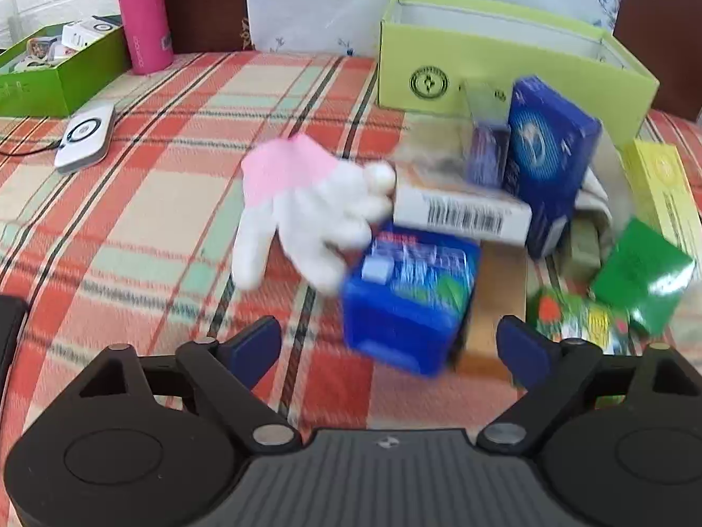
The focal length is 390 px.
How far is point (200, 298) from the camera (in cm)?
21.4
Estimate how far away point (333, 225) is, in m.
0.25
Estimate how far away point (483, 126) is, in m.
0.23
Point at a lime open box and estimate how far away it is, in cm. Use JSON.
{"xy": [504, 51], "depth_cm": 31.1}
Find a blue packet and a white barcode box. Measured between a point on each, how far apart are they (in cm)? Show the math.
Blue packet: pixel (411, 294), depth ≈ 16.9 cm
White barcode box: pixel (459, 209), depth ≈ 18.3 cm
Gap in the image plane ≈ 4.4 cm
Depth gap = 18.3 - 16.9 = 1.4 cm
Distance = √(gap in the image plane² + depth gap²) = √(4.4² + 1.4²) = 4.6 cm
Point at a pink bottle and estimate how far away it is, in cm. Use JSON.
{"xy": [141, 2], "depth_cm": 37.3}
